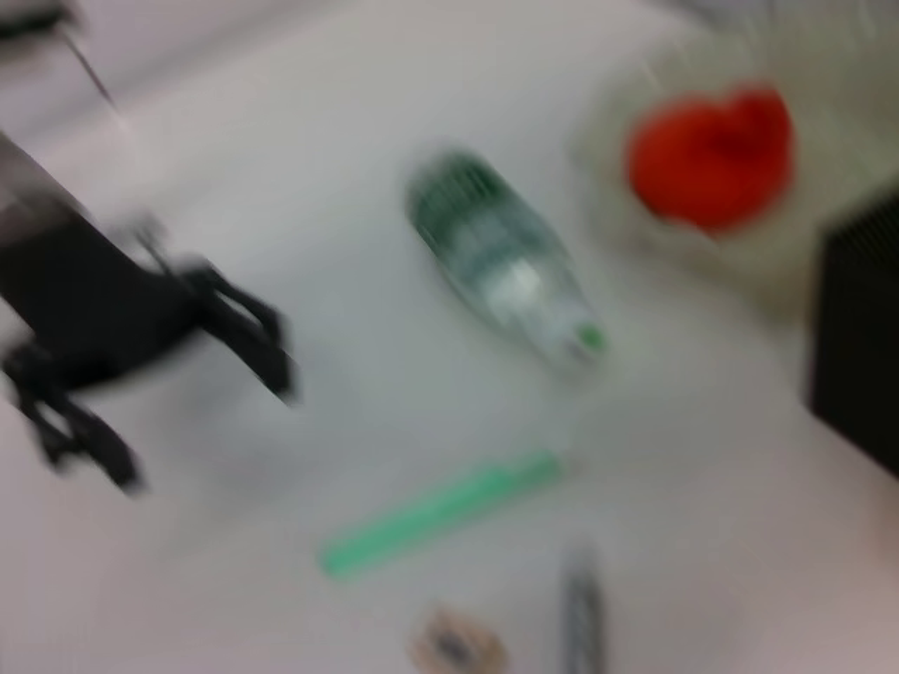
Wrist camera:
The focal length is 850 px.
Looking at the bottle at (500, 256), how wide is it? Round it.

Approximately 6 cm.

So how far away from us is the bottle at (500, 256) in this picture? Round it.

Depth: 43 cm.

